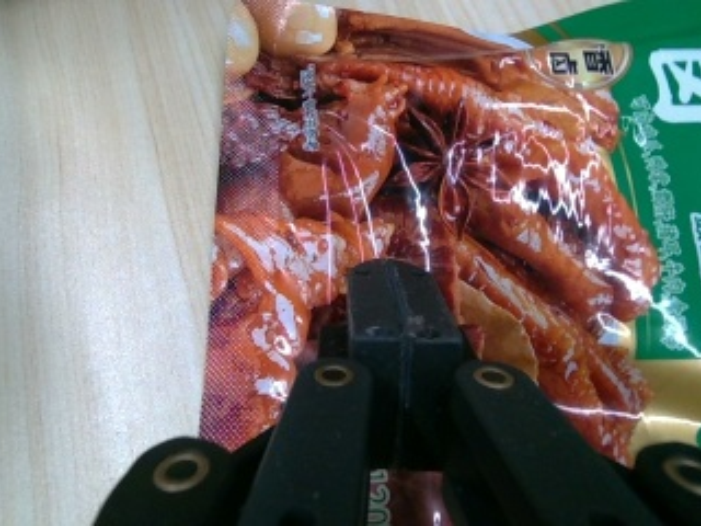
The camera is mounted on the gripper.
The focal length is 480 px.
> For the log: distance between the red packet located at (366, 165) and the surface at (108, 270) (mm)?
~71 mm
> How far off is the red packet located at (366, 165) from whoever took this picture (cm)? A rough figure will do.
It's about 13 cm away.
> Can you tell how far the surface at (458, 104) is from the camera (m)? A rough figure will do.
It's 0.13 m away.
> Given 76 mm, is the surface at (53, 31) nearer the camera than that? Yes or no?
No.
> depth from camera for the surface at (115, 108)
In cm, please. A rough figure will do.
Estimated at 13 cm.
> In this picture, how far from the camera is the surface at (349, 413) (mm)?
Roughly 61 mm from the viewpoint.
